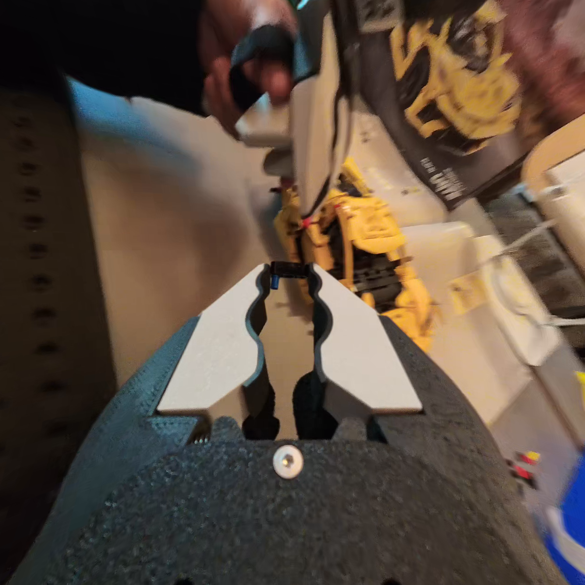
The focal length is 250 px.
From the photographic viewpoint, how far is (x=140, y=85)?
0.20m

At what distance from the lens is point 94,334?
155 mm

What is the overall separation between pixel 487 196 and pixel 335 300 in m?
2.64

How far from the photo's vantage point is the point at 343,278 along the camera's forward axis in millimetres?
224

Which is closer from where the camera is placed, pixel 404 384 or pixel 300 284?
pixel 404 384

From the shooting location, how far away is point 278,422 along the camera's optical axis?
0.19 m

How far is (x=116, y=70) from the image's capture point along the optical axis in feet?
0.63

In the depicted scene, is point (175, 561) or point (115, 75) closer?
point (175, 561)

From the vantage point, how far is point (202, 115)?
0.742 feet

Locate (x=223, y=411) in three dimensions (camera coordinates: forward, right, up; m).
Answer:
(0.064, -0.018, -0.031)

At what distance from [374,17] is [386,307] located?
0.23m

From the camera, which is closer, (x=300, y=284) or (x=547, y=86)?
(x=300, y=284)

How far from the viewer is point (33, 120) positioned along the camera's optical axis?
0.18 metres

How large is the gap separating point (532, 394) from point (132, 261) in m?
0.52

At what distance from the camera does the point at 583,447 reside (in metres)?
0.35

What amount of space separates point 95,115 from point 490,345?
541 mm

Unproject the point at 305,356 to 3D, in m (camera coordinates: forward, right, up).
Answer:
(0.226, 0.012, -0.059)
